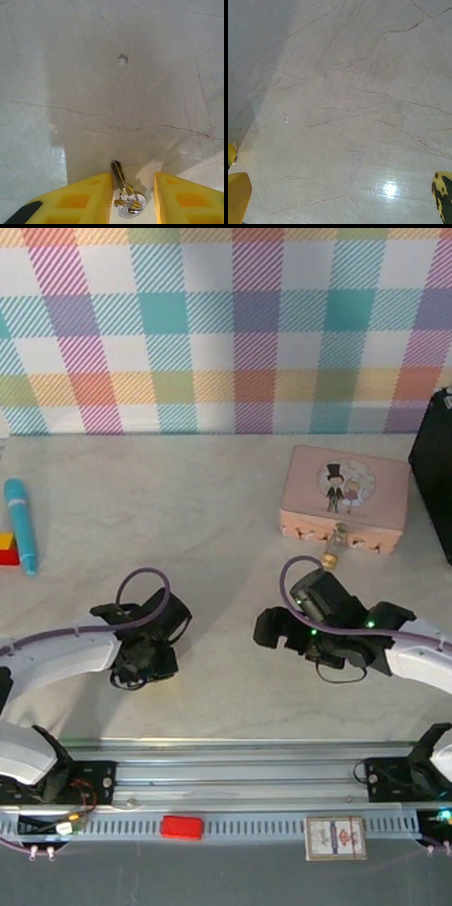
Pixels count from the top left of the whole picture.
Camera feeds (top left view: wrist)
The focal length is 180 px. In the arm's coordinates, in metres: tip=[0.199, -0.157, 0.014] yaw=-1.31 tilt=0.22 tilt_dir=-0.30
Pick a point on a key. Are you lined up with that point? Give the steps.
Key: at (118, 175)
Going straight down, the gripper lands at: (132, 180)
Error right in the image: about -0.007 m
Error up in the image: about 0.004 m
Image right, in the arm's axes = (cos(yaw), sin(yaw)) = (cos(-1.31), sin(-1.31)) = (0.258, -0.966)
Image up, in the arm's axes = (-sin(yaw), cos(yaw)) = (0.966, 0.258)
Move = error right * image right + error up * image up = -0.007 * (0.258, -0.966) + 0.004 * (0.966, 0.258) = (0.002, 0.008) m
New position = tip + move = (0.199, -0.157) + (0.002, 0.008) = (0.201, -0.149) m
Distance to move = sqrt(0.002^2 + 0.008^2) = 0.008 m
Lined up (within 0.02 m)? 0.008 < 0.02, so yes
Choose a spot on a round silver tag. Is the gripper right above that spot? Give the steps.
Round silver tag: at (124, 212)
Going straight down, the gripper lands at: (132, 180)
Error right in the image: about -0.004 m
Error up in the image: about -0.021 m
Image right, in the arm's axes = (cos(yaw), sin(yaw)) = (cos(-1.31), sin(-1.31)) = (0.258, -0.966)
Image up, in the arm's axes = (-sin(yaw), cos(yaw)) = (0.966, 0.258)
Move = error right * image right + error up * image up = -0.004 * (0.258, -0.966) + (-0.021) * (0.966, 0.258) = (-0.021, -0.002) m
New position = tip + move = (0.199, -0.157) + (-0.021, -0.002) = (0.178, -0.159) m
Distance to move = sqrt((-0.021)^2 + (-0.002)^2) = 0.021 m
Lined up (within 0.02 m)? 0.021 >= 0.02, so no
